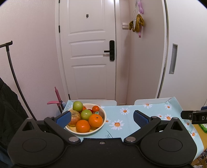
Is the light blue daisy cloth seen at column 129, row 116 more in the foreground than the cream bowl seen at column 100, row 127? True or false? false
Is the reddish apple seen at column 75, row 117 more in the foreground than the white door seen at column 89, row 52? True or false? true
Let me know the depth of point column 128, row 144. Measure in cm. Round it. about 6 centimetres
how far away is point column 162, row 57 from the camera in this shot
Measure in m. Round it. about 0.47 metres
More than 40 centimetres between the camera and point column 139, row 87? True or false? true
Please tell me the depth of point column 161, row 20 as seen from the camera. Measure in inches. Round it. about 15 inches
